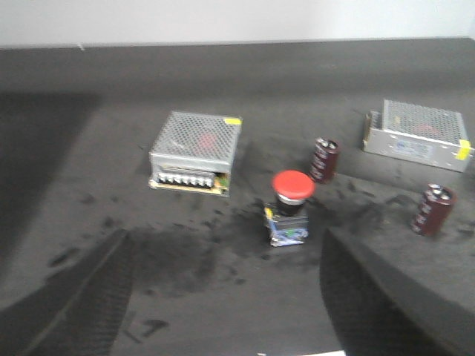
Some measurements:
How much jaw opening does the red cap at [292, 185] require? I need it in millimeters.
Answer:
40 millimeters
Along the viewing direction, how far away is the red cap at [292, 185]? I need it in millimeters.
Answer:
350 millimeters
